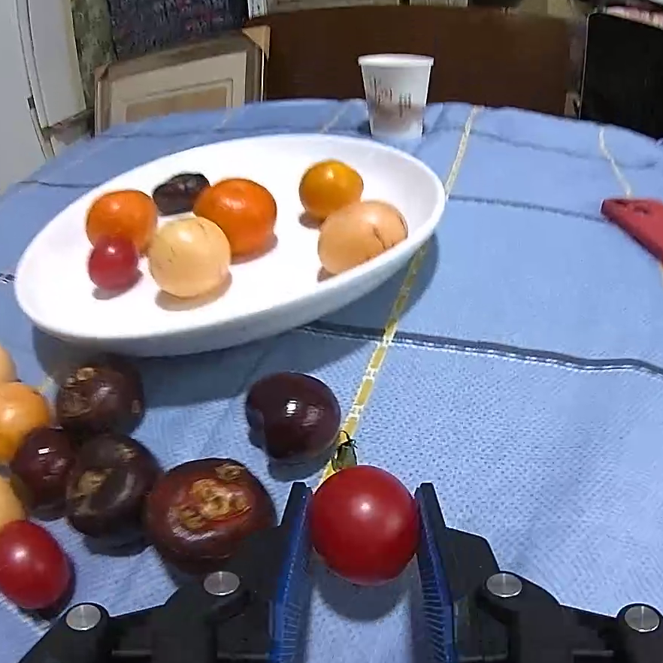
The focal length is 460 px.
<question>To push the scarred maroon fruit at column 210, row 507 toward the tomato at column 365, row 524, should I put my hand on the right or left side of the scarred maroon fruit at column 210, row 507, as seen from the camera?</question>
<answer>Left.</answer>
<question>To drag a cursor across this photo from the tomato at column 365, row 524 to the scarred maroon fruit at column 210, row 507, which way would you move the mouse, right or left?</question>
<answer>Left.</answer>
